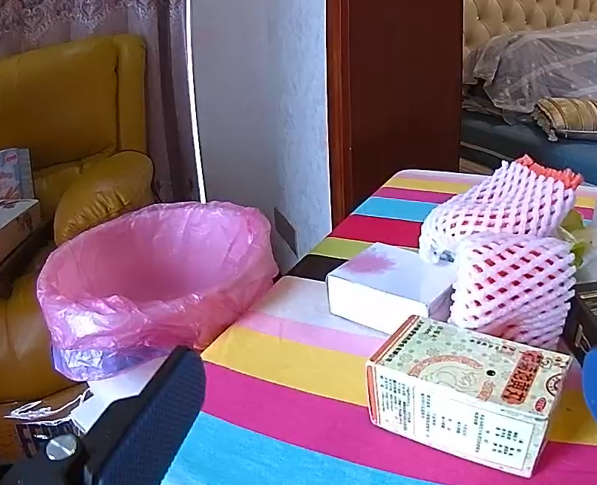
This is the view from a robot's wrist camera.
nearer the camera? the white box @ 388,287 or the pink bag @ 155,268 the white box
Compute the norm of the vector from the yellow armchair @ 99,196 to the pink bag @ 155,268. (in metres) about 0.499 m
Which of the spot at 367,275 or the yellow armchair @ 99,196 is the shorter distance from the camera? the spot at 367,275
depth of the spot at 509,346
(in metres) about 0.221 m
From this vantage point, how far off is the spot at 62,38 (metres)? about 1.514 m
